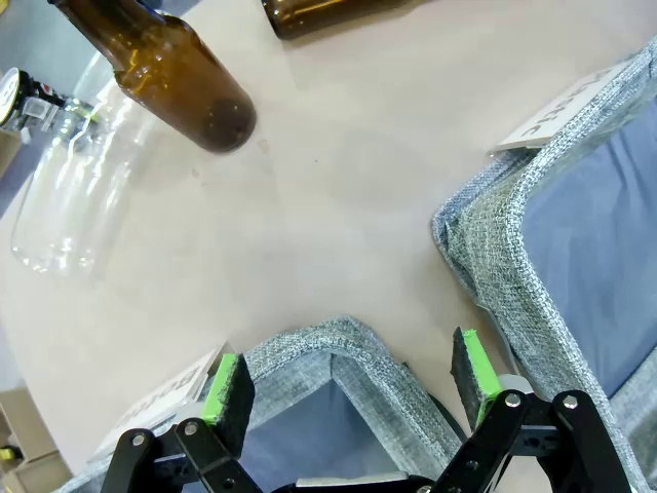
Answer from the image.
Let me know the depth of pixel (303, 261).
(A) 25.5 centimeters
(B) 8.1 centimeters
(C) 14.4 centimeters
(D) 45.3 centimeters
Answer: (A) 25.5 centimeters
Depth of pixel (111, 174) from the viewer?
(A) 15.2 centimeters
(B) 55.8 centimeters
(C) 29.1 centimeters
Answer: (C) 29.1 centimeters
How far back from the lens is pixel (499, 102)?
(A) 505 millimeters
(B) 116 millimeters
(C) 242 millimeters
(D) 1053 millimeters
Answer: (C) 242 millimeters
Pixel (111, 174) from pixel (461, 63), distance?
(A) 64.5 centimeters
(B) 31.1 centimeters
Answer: (B) 31.1 centimeters
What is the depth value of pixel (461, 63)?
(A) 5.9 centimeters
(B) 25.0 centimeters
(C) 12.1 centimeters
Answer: (B) 25.0 centimeters
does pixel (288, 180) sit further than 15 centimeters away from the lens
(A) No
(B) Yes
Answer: (B) Yes
